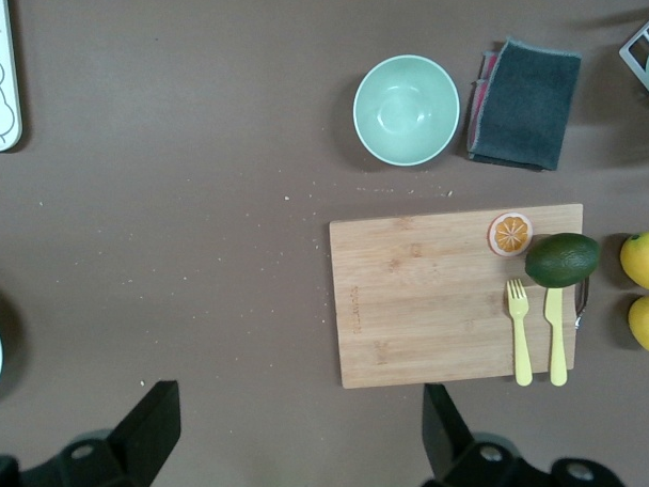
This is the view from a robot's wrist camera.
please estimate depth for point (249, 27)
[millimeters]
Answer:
approx. 498 millimeters
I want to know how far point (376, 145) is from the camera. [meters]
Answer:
approx. 0.501 meters
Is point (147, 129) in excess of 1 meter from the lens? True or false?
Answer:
false
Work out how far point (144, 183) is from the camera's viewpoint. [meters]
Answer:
approx. 0.538 meters
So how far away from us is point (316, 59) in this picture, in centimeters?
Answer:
approx. 50.5 centimeters
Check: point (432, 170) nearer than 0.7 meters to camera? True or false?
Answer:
true
